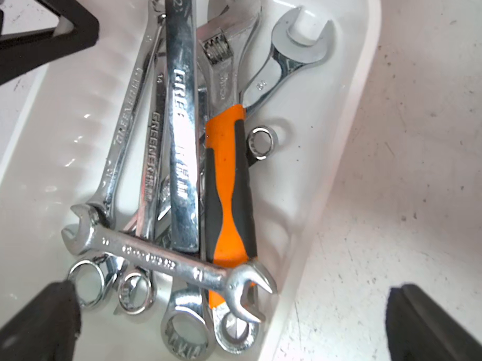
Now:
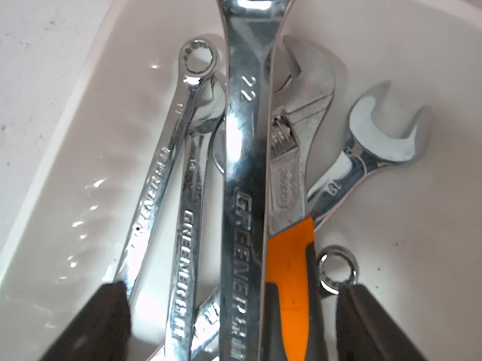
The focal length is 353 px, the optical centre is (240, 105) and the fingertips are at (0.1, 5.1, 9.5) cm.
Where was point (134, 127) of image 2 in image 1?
[117, 55]
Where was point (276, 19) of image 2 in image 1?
out of view
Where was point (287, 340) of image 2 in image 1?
[220, 186]
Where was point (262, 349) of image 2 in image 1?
[202, 193]
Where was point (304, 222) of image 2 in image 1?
[235, 106]
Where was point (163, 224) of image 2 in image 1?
[139, 123]
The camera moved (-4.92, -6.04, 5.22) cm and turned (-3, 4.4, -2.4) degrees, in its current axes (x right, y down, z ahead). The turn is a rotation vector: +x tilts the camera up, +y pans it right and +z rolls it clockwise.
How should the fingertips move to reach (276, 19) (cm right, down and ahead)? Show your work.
Same point in image 1: out of view, so can't triangulate
Depth ~ 13.3 cm
Right of the camera ~ 1.4 cm
Down from the camera ~ -3.0 cm
Offset = (right, down, depth) - fingertips = (1.4, -3.0, 13.3) - (0.1, 5.1, 9.5) = (1.3, -8.1, 3.8) cm
Between the fingers? no
